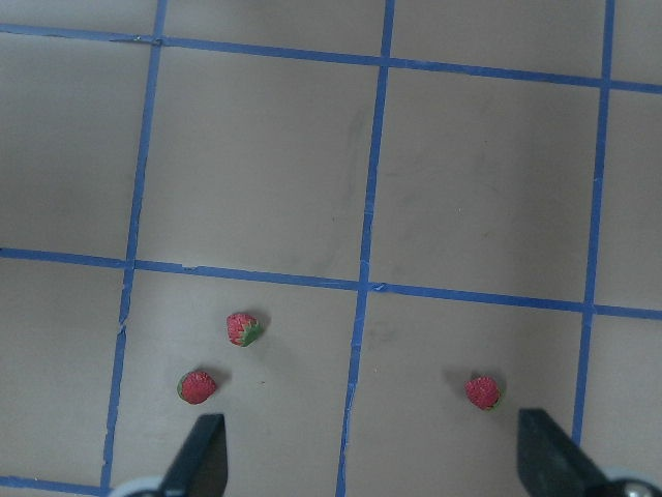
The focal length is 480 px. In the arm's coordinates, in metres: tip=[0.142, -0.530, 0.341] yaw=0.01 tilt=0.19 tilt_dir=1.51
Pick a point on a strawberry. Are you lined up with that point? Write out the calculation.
Strawberry: at (197, 385)
Spot straight below the gripper: (344, 334)
Error right in the picture ≈ -0.147 m
Error up in the picture ≈ -0.045 m
Picture right, in the arm's axes = (cos(yaw), sin(yaw)) = (cos(0.01), sin(0.01)) = (1.000, 0.010)
Picture up, in the arm's axes = (-sin(yaw), cos(yaw)) = (-0.010, 1.000)
Move = error right × picture right + error up × picture up = -0.147 × (1.000, 0.010) + (-0.045) × (-0.010, 1.000) = (-0.147, -0.046) m
New position = tip + move = (0.142, -0.530) + (-0.147, -0.046) = (-0.005, -0.576) m
Distance to move = √((-0.147)² + (-0.046)²) = 0.154 m
Lined up (within 0.02 m)? 0.154 ≥ 0.02, so no
